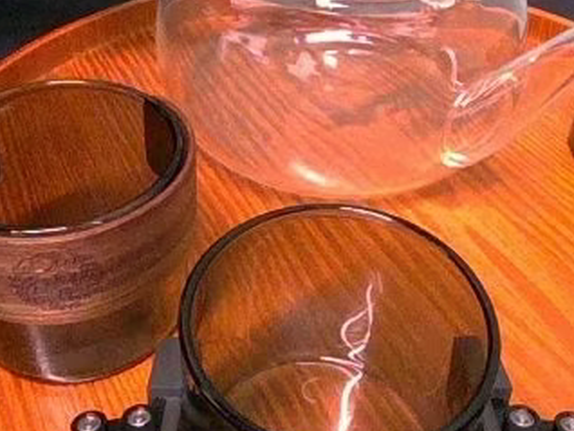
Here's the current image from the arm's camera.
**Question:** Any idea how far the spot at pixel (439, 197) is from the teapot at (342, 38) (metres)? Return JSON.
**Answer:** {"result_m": 0.078}

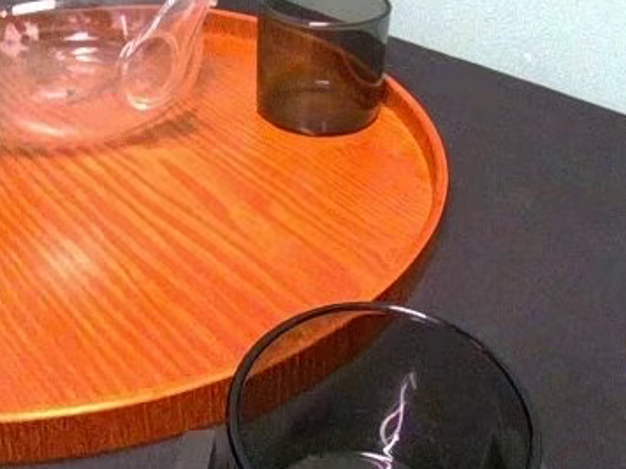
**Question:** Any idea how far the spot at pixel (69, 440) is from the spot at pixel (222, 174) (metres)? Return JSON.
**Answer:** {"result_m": 0.155}

